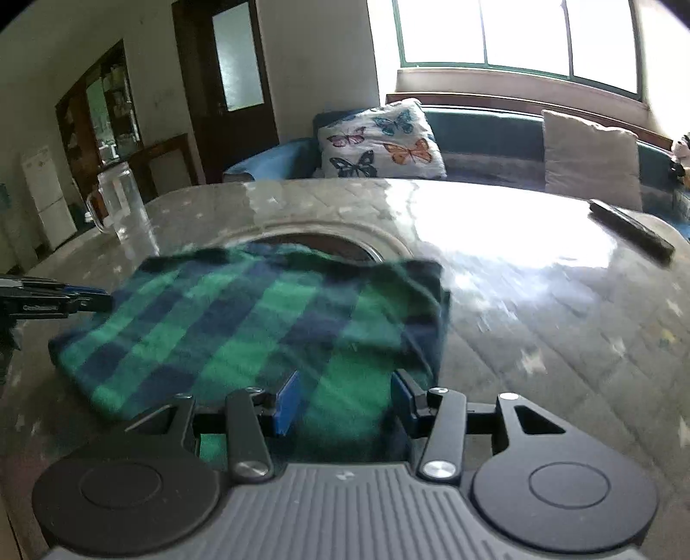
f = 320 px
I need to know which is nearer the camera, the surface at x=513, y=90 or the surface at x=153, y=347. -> surface at x=153, y=347
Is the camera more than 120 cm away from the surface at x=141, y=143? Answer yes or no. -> yes
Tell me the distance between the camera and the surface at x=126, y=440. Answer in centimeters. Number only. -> 5.6
